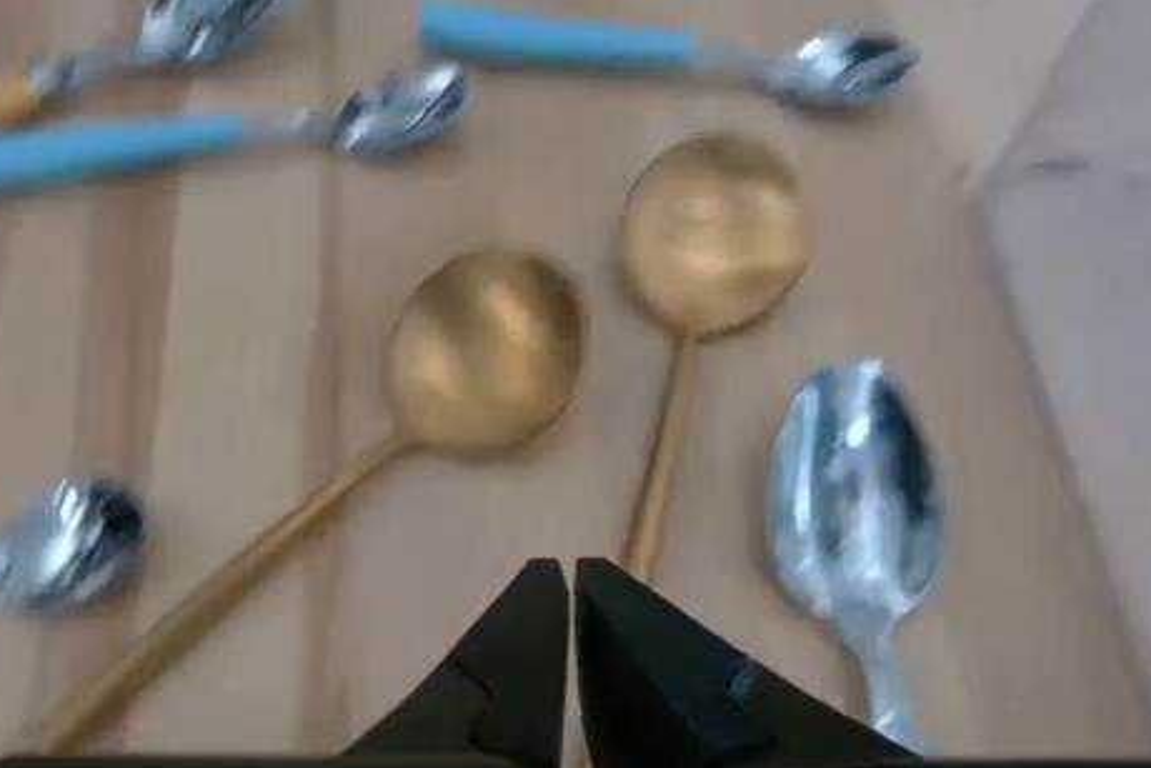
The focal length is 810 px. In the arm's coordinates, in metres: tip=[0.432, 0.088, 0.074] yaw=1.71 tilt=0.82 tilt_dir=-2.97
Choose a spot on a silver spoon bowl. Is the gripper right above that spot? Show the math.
Silver spoon bowl: pixel (851, 491)
Where the gripper would land: (550, 684)
Offset right in the picture ≈ 0.069 m
Offset up in the picture ≈ 0.040 m
Picture right, in the arm's axes = (cos(yaw), sin(yaw)) = (cos(1.71), sin(1.71)) = (-0.139, 0.990)
Picture up, in the arm's axes = (-sin(yaw), cos(yaw)) = (-0.990, -0.139)
Move = offset right · picture right + offset up · picture up = 0.069 · (-0.139, 0.990) + 0.040 · (-0.990, -0.139) = (-0.049, 0.063) m
New position = tip + move = (0.432, 0.088) + (-0.049, 0.063) = (0.383, 0.151) m
Length of the move = √((-0.049)² + 0.063²) = 0.080 m
Lined up (within 0.02 m)? 0.080 ≥ 0.02, so no
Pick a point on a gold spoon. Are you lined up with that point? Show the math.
Gold spoon: pixel (714, 218)
Where the gripper would land: (550, 684)
Offset right in the picture ≈ 0.047 m
Offset up in the picture ≈ 0.120 m
Picture right, in the arm's axes = (cos(yaw), sin(yaw)) = (cos(1.71), sin(1.71)) = (-0.139, 0.990)
Picture up, in the arm's axes = (-sin(yaw), cos(yaw)) = (-0.990, -0.139)
Move = offset right · picture right + offset up · picture up = 0.047 · (-0.139, 0.990) + 0.120 · (-0.990, -0.139) = (-0.125, 0.030) m
New position = tip + move = (0.432, 0.088) + (-0.125, 0.030) = (0.307, 0.118) m
Length of the move = √((-0.125)² + 0.030²) = 0.129 m
Lined up (within 0.02 m)? 0.129 ≥ 0.02, so no
